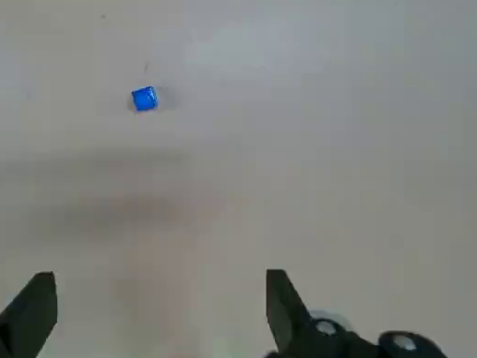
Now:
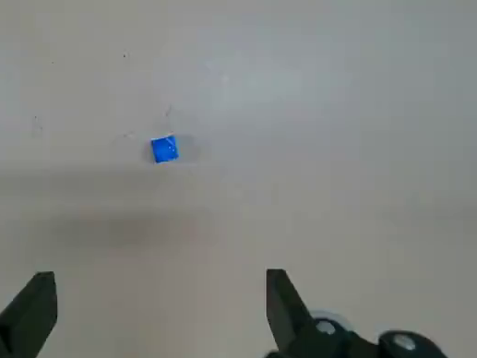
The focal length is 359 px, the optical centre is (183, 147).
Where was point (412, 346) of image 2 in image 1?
on the gripper
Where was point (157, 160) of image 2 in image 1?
[138, 108]
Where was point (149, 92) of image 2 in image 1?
[127, 50]
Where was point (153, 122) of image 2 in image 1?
[133, 76]
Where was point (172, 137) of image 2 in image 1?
[150, 88]
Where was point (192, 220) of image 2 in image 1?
[173, 161]
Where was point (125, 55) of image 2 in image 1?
[102, 17]
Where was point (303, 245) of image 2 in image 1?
[272, 178]
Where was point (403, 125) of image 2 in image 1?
[357, 65]
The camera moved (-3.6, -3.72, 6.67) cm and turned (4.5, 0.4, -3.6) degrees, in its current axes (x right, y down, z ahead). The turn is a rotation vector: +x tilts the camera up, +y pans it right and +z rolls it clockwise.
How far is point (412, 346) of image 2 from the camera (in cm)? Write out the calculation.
Match in image 1: it moves with the camera, so can't triangulate
Depth ≈ 8.6 cm
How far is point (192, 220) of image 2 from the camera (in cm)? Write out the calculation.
Match in image 1: (173, 161)
Lens distortion: small
Corrected for the turn = (173, 161) rotated by (-4.5, -0.4, 3.6) degrees = (169, 189)
Parallax in y = 189 - 220 = -31 px
Pixels from centre = 189 - 147 = 42 px
Depth = (focal length × move down - pixels from centre × move ahead) / parallax = (359 × (-3.72) - 42 × 6.67) / (-31) = (-1335.48 - 280.14) / (-31) = -1615.62 / (-31) = 52.1 cm
